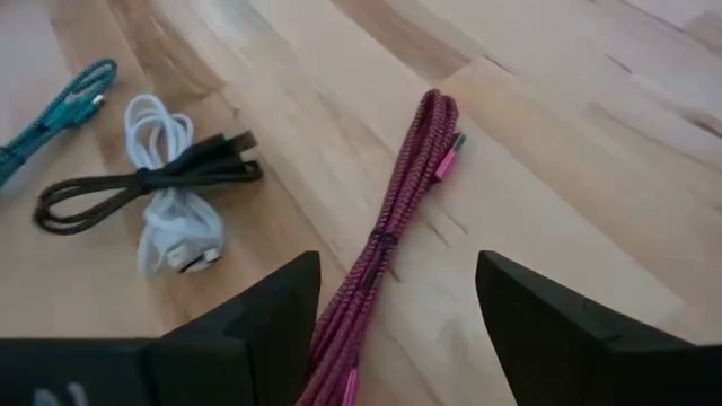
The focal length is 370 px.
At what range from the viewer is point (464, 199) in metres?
0.171

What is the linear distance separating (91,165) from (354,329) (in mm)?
186

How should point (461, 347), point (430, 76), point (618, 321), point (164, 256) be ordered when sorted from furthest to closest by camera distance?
1. point (430, 76)
2. point (164, 256)
3. point (461, 347)
4. point (618, 321)

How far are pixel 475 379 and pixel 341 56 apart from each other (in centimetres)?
19.1

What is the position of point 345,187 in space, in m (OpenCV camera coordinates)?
(-0.010, -0.008, 0.181)

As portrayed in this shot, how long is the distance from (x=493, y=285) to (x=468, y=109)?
127mm

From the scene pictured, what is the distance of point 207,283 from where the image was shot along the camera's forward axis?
16.6 centimetres

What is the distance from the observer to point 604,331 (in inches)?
2.42

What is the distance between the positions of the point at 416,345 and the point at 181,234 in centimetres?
11.1

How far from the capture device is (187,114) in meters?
0.222

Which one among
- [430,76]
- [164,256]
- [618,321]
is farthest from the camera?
[430,76]

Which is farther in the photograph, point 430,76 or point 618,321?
point 430,76

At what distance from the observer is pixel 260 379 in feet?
0.199

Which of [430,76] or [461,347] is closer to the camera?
[461,347]

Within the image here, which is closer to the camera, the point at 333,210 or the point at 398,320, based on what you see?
the point at 398,320

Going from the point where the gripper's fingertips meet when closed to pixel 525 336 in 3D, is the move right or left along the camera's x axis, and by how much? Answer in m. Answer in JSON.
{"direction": "right", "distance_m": 0.024}

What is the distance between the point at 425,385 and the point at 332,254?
6.6 cm

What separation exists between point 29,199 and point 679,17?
1.266ft

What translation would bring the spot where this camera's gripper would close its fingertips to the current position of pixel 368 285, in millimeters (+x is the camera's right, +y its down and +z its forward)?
(-10, 15, 40)

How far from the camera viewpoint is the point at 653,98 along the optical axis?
18.5 cm

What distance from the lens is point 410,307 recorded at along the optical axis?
0.492ft

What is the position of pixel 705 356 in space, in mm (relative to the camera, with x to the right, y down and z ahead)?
(39, 18, 42)

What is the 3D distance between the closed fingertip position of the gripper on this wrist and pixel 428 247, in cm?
5.5

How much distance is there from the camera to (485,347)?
0.457ft

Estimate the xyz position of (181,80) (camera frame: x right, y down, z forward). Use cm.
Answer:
(-12.1, -8.1, 23.8)

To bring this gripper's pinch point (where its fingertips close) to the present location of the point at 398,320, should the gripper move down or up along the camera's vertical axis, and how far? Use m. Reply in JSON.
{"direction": "down", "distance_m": 0.029}

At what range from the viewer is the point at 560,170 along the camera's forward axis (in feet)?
0.563
